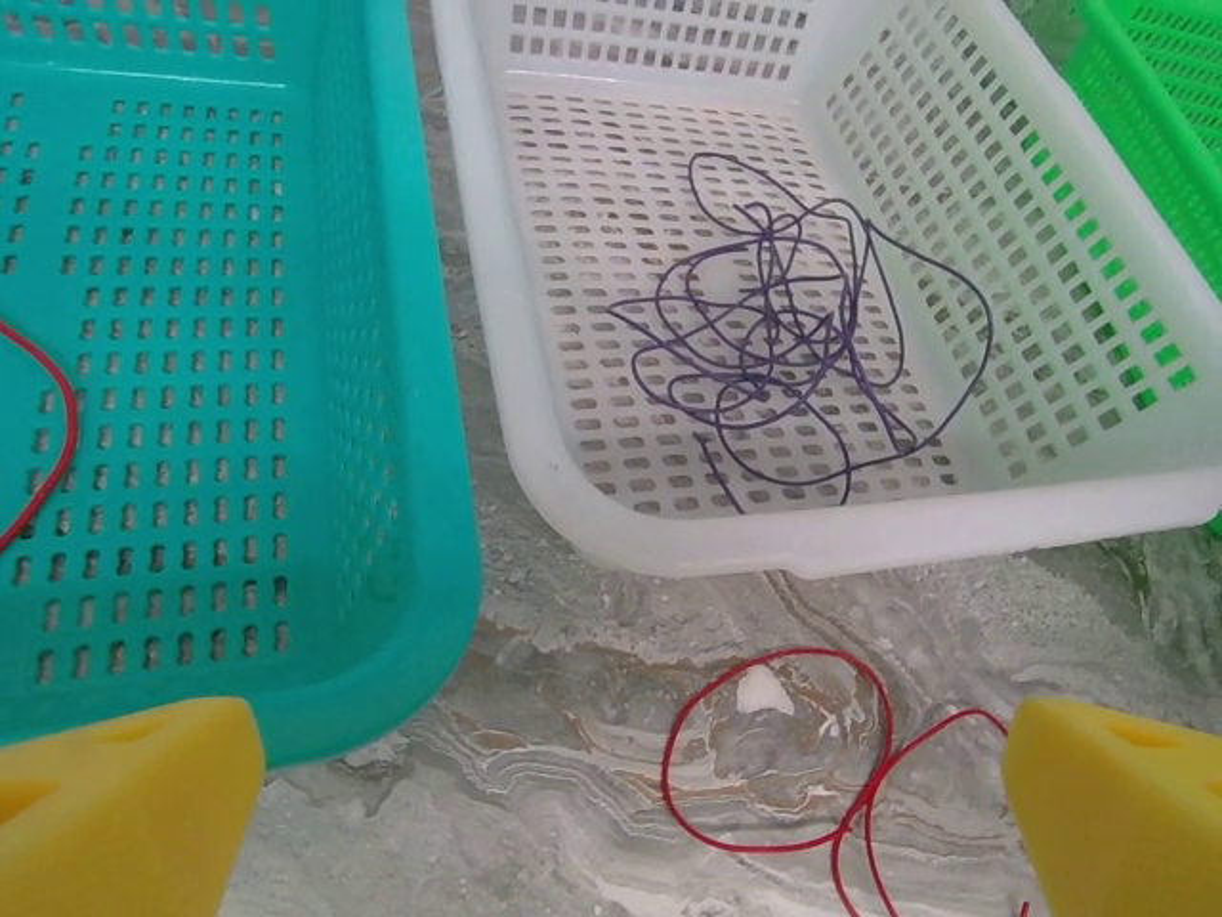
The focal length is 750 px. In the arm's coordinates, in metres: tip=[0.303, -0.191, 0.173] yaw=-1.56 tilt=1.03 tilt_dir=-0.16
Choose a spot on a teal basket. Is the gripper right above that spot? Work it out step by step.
Teal basket: pixel (218, 237)
Where the gripper would land: (488, 849)
Offset right in the picture ≈ -0.130 m
Offset up in the picture ≈ 0.212 m
Picture right, in the arm's axes = (cos(yaw), sin(yaw)) = (cos(-1.56), sin(-1.56)) = (0.011, -1.000)
Picture up, in the arm's axes = (-sin(yaw), cos(yaw)) = (1.000, 0.011)
Move = offset right · picture right + offset up · picture up = -0.130 · (0.011, -1.000) + 0.212 · (1.000, 0.011) = (0.211, 0.132) m
Target = tip + move = (0.303, -0.191) + (0.211, 0.132) = (0.514, -0.059) m
Distance to move = √(0.211² + 0.132²) = 0.249 m
Lined up (within 0.02 m)? 0.249 ≥ 0.02, so no
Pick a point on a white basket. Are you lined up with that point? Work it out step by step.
White basket: pixel (919, 109)
Where the gripper would land: (488, 849)
Offset right in the picture ≈ 0.176 m
Offset up in the picture ≈ 0.330 m
Picture right, in the arm's axes = (cos(yaw), sin(yaw)) = (cos(-1.56), sin(-1.56)) = (0.011, -1.000)
Picture up, in the arm's axes = (-sin(yaw), cos(yaw)) = (1.000, 0.011)
Move = offset right · picture right + offset up · picture up = 0.176 · (0.011, -1.000) + 0.330 · (1.000, 0.011) = (0.332, -0.172) m
Target = tip + move = (0.303, -0.191) + (0.332, -0.172) = (0.635, -0.363) m
Distance to move = √(0.332² + (-0.172)²) = 0.374 m
Lined up (within 0.02 m)? 0.374 ≥ 0.02, so no
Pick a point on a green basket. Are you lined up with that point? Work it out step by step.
Green basket: pixel (1142, 67)
Where the gripper would land: (488, 849)
Offset right in the picture ≈ 0.277 m
Offset up in the picture ≈ 0.343 m
Picture right, in the arm's axes = (cos(yaw), sin(yaw)) = (cos(-1.56), sin(-1.56)) = (0.011, -1.000)
Picture up, in the arm's axes = (-sin(yaw), cos(yaw)) = (1.000, 0.011)
Move = offset right · picture right + offset up · picture up = 0.277 · (0.011, -1.000) + 0.343 · (1.000, 0.011) = (0.346, -0.273) m
Target = tip + move = (0.303, -0.191) + (0.346, -0.273) = (0.649, -0.464) m
Distance to move = √(0.346² + (-0.273)²) = 0.441 m
Lined up (within 0.02 m)? 0.441 ≥ 0.02, so no
